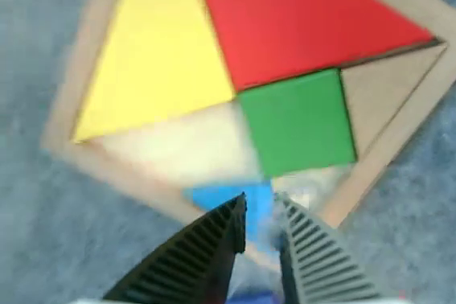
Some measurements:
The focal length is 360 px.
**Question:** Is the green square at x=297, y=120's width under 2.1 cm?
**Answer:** no

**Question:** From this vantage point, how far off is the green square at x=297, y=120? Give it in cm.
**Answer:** approximately 13.0 cm

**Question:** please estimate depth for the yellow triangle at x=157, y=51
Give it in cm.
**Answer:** approximately 12.6 cm

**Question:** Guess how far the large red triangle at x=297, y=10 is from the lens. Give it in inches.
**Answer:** approximately 4.6 in

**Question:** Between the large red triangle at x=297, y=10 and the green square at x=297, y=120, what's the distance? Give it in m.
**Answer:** approximately 0.037 m

